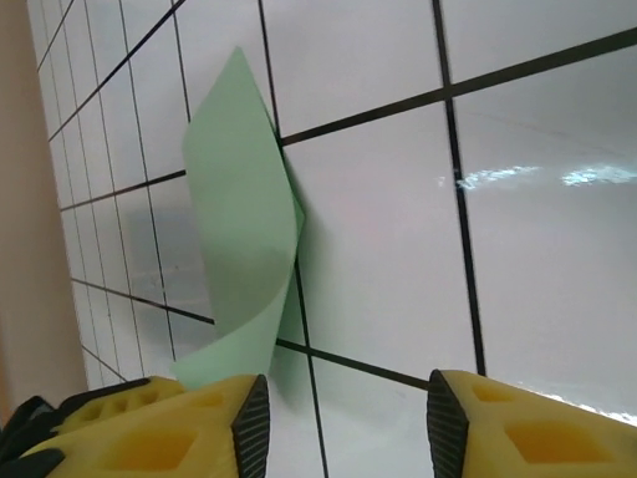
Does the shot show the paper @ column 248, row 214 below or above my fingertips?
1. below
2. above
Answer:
2
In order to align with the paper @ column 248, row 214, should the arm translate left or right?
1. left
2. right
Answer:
1
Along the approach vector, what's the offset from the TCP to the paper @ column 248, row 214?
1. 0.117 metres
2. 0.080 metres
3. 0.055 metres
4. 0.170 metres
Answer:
4
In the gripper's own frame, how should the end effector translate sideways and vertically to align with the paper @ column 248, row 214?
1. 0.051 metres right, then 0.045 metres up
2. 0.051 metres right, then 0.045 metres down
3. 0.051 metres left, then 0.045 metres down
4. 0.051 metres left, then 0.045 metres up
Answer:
3
